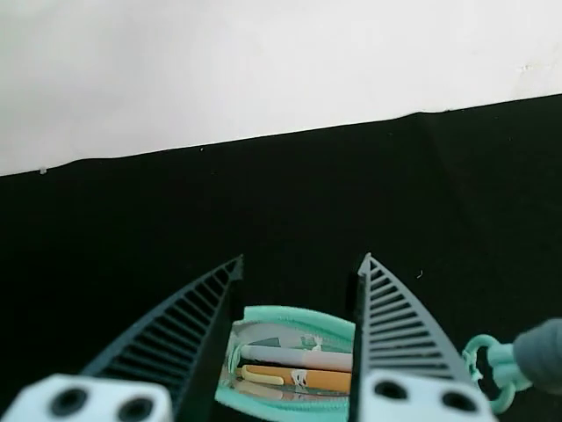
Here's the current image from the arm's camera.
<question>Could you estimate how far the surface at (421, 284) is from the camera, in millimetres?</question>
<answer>about 389 mm</answer>
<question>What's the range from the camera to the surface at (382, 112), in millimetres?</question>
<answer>about 553 mm</answer>
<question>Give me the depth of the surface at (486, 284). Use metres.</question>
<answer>about 0.387 m</answer>
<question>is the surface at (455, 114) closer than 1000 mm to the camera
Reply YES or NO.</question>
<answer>YES</answer>
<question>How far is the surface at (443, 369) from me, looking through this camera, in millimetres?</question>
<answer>about 83 mm</answer>
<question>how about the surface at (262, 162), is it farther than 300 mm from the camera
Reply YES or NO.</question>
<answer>YES</answer>
